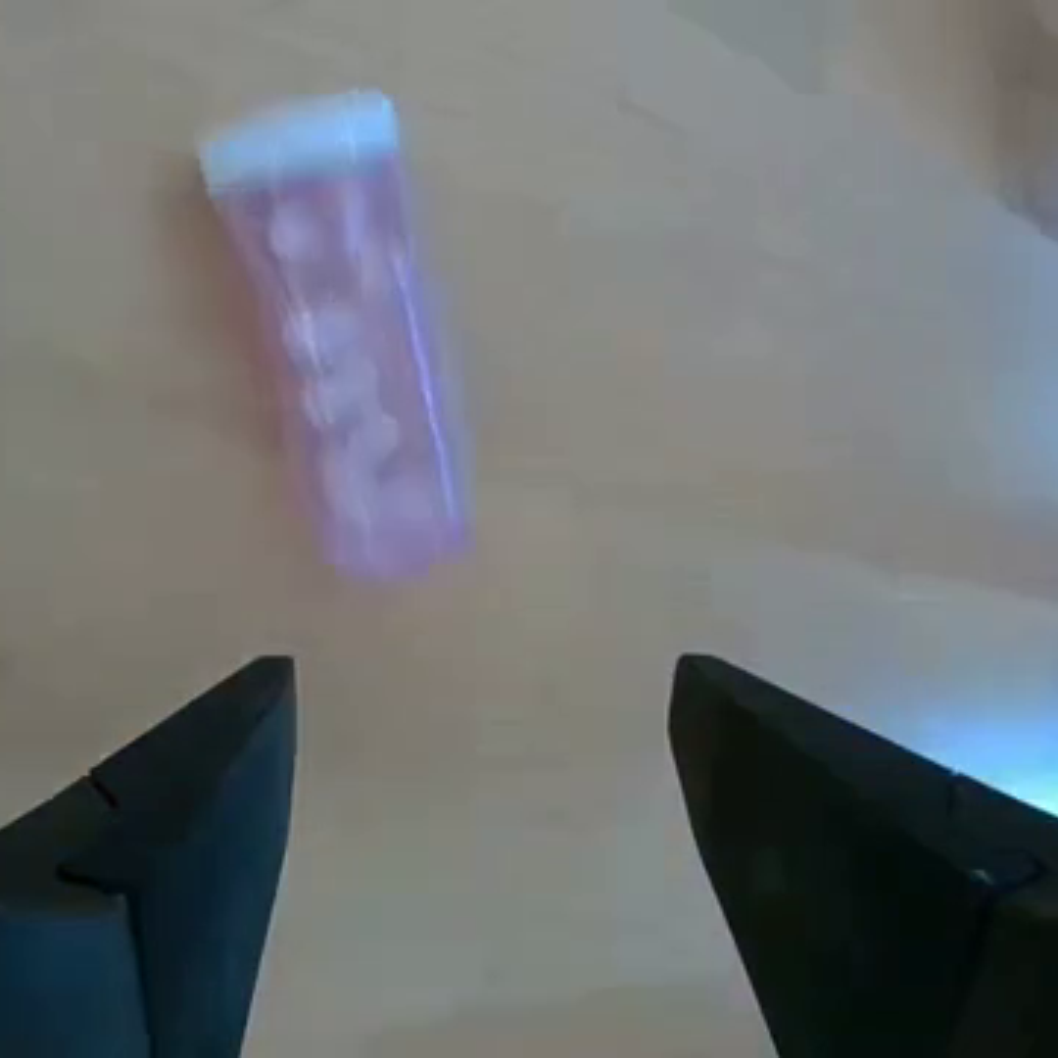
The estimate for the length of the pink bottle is 7cm.
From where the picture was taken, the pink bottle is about 15cm away.
